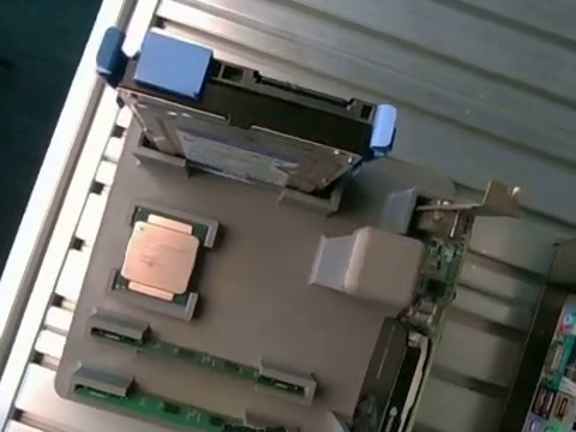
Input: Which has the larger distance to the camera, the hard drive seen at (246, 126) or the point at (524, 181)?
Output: the point at (524, 181)
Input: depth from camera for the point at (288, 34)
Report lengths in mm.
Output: about 384 millimeters
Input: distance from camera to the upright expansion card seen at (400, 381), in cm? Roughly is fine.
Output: about 29 centimeters
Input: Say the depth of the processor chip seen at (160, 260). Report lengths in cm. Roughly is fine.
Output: about 34 centimeters
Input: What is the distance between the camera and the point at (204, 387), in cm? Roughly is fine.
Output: about 35 centimeters
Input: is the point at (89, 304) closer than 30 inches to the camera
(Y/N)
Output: Y
